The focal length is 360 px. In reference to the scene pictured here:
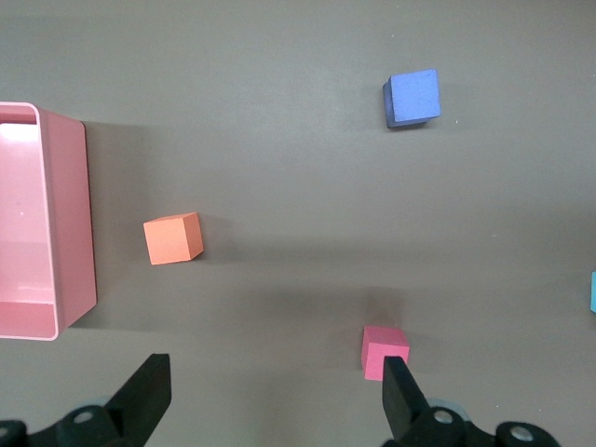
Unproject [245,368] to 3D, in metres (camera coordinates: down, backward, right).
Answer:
(0.236, -0.603, -0.093)

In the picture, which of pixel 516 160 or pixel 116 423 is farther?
pixel 516 160

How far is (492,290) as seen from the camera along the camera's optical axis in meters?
0.56

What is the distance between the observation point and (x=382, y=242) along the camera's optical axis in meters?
0.55

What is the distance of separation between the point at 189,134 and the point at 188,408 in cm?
46.2

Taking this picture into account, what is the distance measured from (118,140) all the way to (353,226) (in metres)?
0.39

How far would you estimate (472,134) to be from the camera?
1.706 feet

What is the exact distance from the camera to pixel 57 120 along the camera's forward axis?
489mm

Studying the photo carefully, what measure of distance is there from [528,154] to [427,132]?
14.9 centimetres

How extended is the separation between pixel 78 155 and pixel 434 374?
654 millimetres

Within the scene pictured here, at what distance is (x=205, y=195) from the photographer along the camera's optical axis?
0.56 metres

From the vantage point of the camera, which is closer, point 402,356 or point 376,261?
point 402,356

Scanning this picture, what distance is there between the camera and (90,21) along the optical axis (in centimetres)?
52.8

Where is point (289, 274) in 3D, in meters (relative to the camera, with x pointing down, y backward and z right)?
(0.074, -0.571, -0.019)

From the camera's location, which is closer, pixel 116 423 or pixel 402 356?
pixel 116 423

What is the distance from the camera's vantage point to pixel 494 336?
56.7 cm

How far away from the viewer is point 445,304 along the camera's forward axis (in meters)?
0.56

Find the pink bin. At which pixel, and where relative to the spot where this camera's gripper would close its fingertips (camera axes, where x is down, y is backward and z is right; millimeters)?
(73, 234), offset (-52, -365, -326)
